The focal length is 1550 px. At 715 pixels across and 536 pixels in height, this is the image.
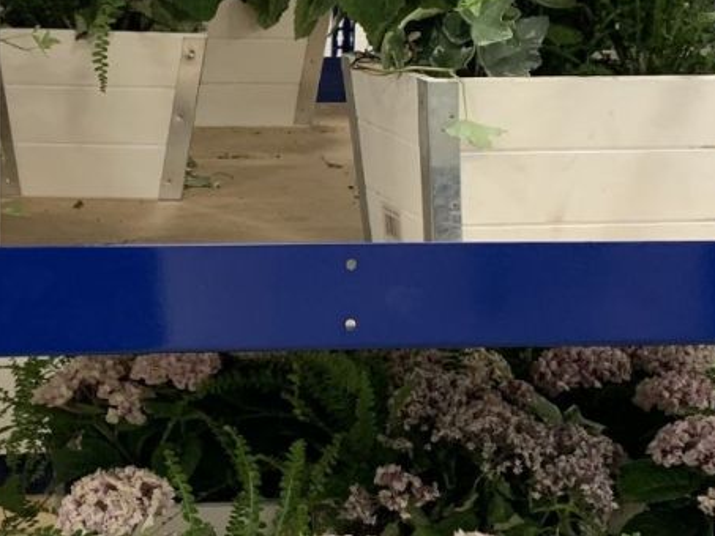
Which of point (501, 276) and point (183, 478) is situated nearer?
point (501, 276)

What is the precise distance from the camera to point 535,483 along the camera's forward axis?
1.43 meters

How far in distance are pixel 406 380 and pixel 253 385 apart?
0.16m

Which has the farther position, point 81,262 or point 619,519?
point 619,519

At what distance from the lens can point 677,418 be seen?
1.65 metres

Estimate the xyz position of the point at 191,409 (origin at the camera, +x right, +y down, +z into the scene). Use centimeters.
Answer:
(-16, 14, 153)

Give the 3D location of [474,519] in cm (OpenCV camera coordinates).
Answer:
(11, 23, 141)

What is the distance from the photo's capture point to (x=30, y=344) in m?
0.90

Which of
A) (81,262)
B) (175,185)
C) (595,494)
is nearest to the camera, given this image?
(81,262)

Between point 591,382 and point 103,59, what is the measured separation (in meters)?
0.71

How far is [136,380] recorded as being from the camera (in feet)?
5.14

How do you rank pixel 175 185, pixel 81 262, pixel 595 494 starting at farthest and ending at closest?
pixel 595 494 → pixel 175 185 → pixel 81 262

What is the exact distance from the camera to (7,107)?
1209 millimetres

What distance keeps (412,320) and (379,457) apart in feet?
1.80

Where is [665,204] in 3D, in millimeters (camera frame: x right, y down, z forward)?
(198, -41, 1029)

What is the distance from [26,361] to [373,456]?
0.44 m

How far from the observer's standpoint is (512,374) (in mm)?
1651

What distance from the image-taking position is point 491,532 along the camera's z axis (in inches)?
55.6

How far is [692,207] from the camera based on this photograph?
3.39ft

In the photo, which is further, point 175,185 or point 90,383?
point 90,383

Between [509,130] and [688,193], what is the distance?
130mm

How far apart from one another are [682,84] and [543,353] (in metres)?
0.69

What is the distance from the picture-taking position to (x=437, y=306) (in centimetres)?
96
